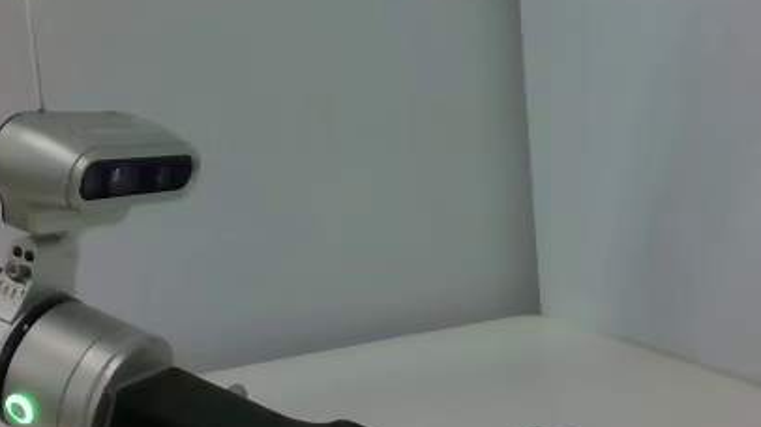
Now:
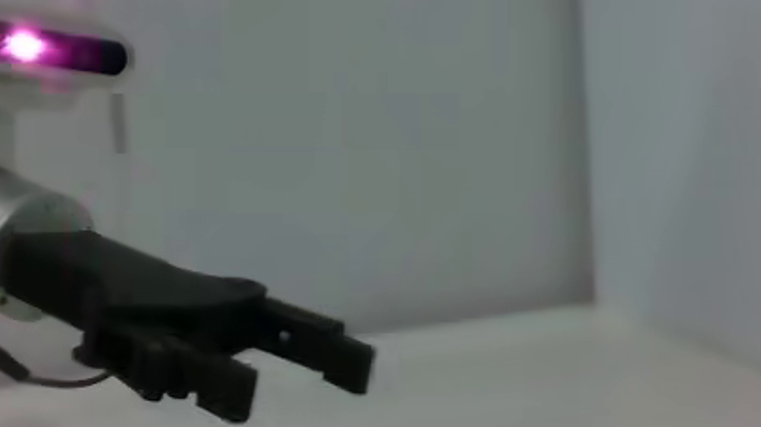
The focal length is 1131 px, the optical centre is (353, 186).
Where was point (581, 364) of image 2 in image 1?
[533, 373]
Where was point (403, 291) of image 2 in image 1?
[350, 306]
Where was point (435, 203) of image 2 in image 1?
[379, 215]
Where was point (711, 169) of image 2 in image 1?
[654, 171]
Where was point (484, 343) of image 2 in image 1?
[433, 356]
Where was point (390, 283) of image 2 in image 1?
[336, 299]
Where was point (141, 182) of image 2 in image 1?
hidden
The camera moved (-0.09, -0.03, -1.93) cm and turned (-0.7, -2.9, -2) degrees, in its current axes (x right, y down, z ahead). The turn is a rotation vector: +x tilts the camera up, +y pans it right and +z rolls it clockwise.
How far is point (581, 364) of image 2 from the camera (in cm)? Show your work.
In image 1: (533, 373)
Lens distortion: small
Without the rotation = (533, 373) rotated by (0.7, 2.9, 2) degrees = (585, 368)
Parallax in x = 585 - 581 = 4 px, too small to triangulate
Depth ≈ 77.8 cm
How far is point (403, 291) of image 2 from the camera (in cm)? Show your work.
In image 1: (350, 306)
Lens distortion: small
Without the rotation = (350, 306) rotated by (0.7, 2.9, 2) degrees = (403, 293)
Parallax in y = 293 - 291 = 2 px, too small to triangulate
Depth ≈ 93.1 cm
